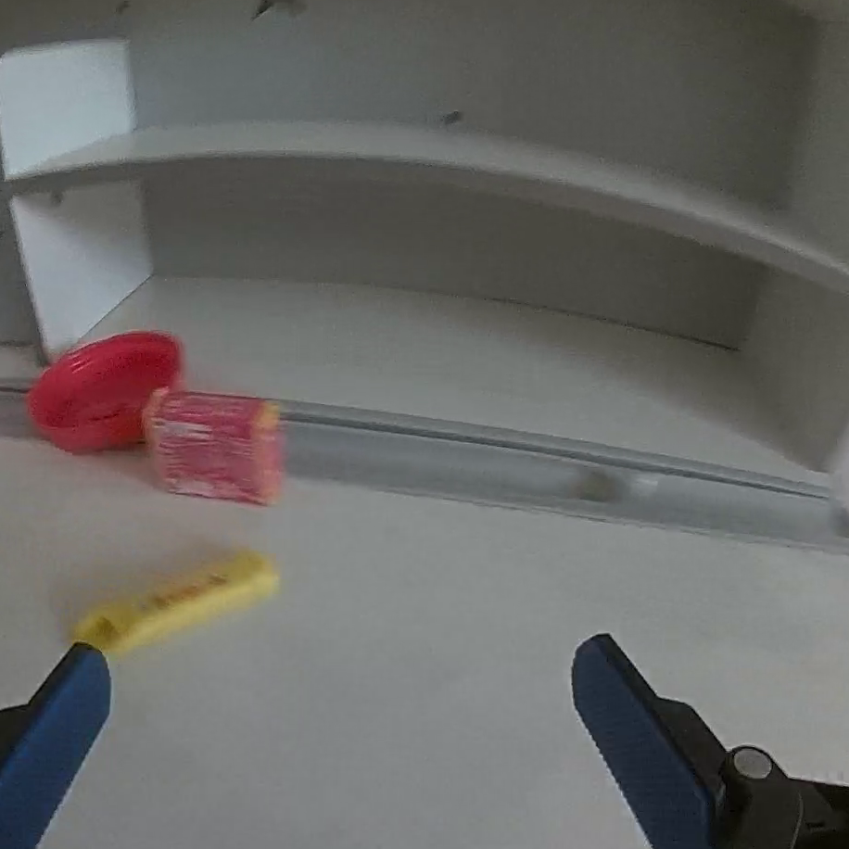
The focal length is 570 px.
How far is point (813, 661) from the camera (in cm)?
17.8
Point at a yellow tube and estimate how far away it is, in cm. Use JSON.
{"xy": [181, 601], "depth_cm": 19.2}
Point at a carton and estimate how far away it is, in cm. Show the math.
Pixel: (218, 444)
Endpoints: (145, 435), (284, 456)
Apparent size = √((284 − 145)² + (456 − 435)²) = 141 px
True size ≈ 5.7 cm
Depth = focal length × true size ÷ apparent size = 570 × 5.7 ÷ 141 = 23.0 cm
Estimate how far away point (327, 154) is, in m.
0.224
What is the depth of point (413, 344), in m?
0.348
